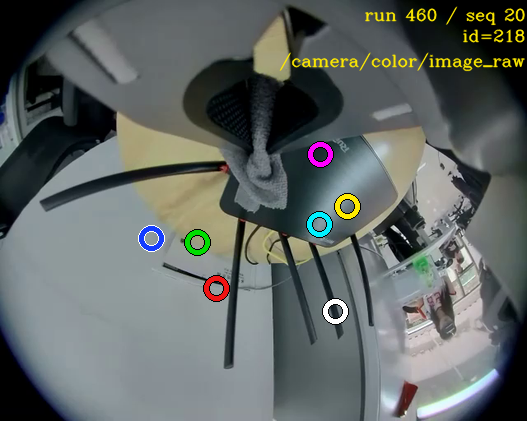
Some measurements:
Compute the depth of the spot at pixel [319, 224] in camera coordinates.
19 cm
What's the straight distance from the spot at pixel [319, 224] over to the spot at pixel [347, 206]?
5 cm
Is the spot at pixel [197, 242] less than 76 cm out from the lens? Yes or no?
Yes
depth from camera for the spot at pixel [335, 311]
17 cm
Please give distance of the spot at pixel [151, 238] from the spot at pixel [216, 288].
23 cm
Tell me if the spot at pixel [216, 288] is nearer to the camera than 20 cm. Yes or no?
No
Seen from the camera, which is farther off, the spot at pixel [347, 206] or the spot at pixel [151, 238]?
The spot at pixel [151, 238]
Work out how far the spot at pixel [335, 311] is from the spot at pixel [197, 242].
36 cm
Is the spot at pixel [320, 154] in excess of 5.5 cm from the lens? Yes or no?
Yes
